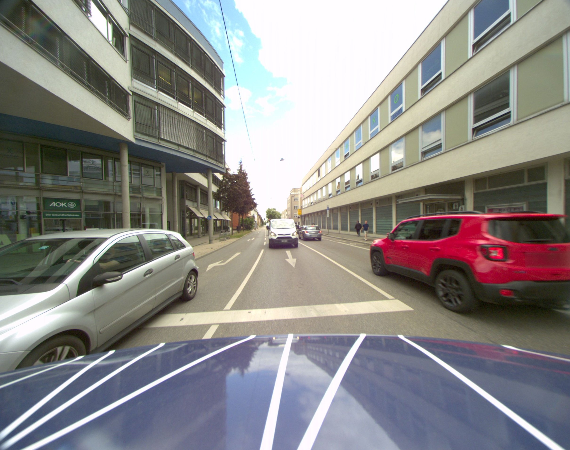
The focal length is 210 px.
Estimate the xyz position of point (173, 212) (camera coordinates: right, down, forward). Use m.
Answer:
(-13.05, -1.50, 25.66)

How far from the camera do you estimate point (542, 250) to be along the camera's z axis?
2.44 meters

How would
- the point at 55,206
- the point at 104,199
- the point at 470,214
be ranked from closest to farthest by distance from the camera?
the point at 470,214 < the point at 55,206 < the point at 104,199

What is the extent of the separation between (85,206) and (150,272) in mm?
15797

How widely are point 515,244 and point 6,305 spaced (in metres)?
5.56

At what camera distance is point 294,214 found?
72.3m

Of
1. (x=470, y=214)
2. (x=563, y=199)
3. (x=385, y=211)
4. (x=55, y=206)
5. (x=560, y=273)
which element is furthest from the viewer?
(x=385, y=211)

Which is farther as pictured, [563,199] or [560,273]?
[563,199]

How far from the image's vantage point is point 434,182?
12220mm

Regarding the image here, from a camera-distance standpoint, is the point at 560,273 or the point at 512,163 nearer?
the point at 560,273

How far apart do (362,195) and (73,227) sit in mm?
26651

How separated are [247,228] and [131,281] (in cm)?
5008

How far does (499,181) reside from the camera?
965cm

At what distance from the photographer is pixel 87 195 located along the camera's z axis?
14.2 m

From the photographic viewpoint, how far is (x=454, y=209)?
12.2m

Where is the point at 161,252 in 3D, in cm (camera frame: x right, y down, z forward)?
(-226, 51, 402)

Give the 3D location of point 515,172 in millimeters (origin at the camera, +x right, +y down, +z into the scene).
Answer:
(9966, -2255, 8936)

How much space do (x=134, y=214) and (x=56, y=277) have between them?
49.1 feet

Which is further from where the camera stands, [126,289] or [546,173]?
[546,173]

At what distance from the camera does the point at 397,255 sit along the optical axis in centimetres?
494

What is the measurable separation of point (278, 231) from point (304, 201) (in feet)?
140

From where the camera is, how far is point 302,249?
1378 centimetres

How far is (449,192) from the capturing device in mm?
14264
